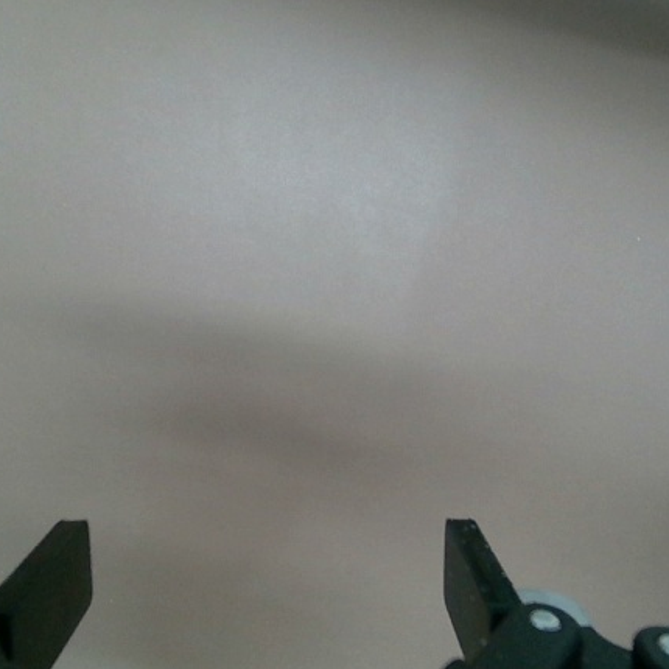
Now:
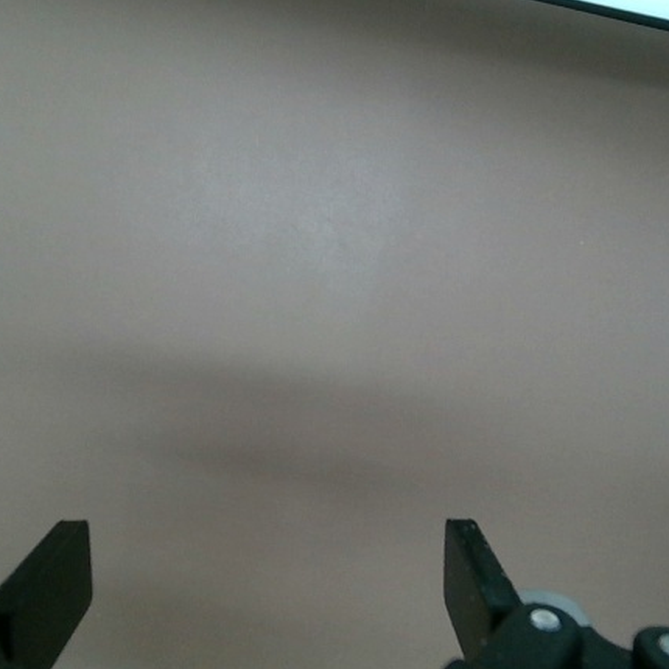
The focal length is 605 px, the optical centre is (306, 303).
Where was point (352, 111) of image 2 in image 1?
[404, 83]
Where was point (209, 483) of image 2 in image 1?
[231, 471]
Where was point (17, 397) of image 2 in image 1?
[33, 373]
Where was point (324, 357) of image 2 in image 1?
[359, 346]
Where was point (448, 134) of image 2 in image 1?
[505, 114]
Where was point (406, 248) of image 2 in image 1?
[453, 234]
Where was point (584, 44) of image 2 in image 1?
[657, 23]
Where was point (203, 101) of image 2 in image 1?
[243, 65]
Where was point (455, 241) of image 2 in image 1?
[504, 230]
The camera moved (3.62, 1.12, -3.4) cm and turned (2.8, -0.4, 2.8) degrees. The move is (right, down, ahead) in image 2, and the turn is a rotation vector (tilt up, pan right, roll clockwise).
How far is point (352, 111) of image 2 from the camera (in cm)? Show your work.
In image 1: (404, 83)
Lens distortion: small
With the camera's turn undone = (404, 83) rotated by (-2.8, 0.4, -2.8) degrees = (397, 111)
Disparity in x = 397 - 352 = 45 px
Pixels from centre = 397 - 306 = 91 px
Depth = (focal length * move right - pixels from centre * move ahead) / disparity = (605 * 3.62 - 91 * (-3.4)) / 45 = (2190.1 - (-309.4)) / 45 = 2499.5 / 45 = 55.5 cm
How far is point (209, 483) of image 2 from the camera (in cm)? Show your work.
In image 1: (231, 471)
Lens distortion: small
With the camera's turn undone = (231, 471) rotated by (-2.8, 0.4, -2.8) degrees = (243, 507)
Disparity in x = 243 - 209 = 34 px
Pixels from centre = 243 - 306 = -63 px
Depth = (focal length * move right - pixels from centre * move ahead) / disparity = (605 * 3.62 - (-63) * (-3.4)) / 34 = (2190.1 - 214.2) / 34 = 1975.9 / 34 = 58.1 cm
